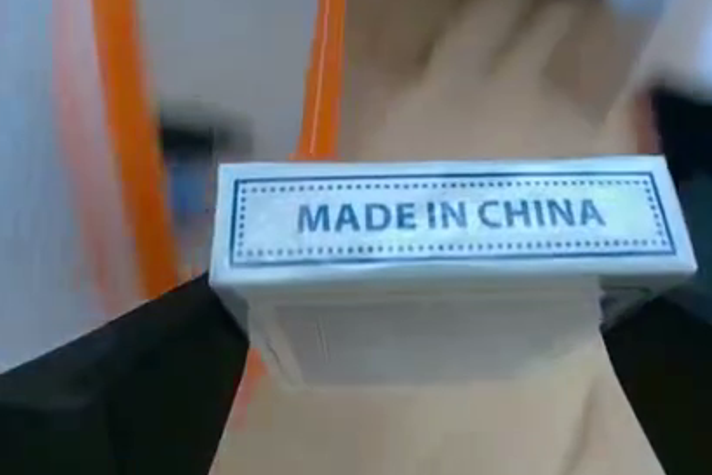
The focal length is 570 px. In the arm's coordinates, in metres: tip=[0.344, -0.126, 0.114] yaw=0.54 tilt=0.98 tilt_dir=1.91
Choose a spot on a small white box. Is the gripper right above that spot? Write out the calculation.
Small white box: at (446, 267)
Where the gripper would land: (415, 291)
Gap right in the image ≈ -0.009 m, after correcting for the viewing angle (in raw pixels, the point is right of the landing spot)
Gap up in the image ≈ -0.012 m, after correcting for the viewing angle (in raw pixels, the point is above the landing spot)
Image right, in the arm's axes = (cos(yaw), sin(yaw)) = (cos(0.54), sin(0.54)) = (0.858, 0.514)
Image up, in the arm's axes = (-sin(yaw), cos(yaw)) = (-0.514, 0.858)
Move = gap right × image right + gap up × image up = -0.009 × (0.858, 0.514) + (-0.012) × (-0.514, 0.858) = (-0.002, -0.015) m
Target = tip + move = (0.344, -0.126) + (-0.002, -0.015) = (0.342, -0.141) m
Distance to move = √((-0.002)² + (-0.015)²) = 0.015 m
Lined up (within 0.02 m)? 0.015 < 0.02, so yes
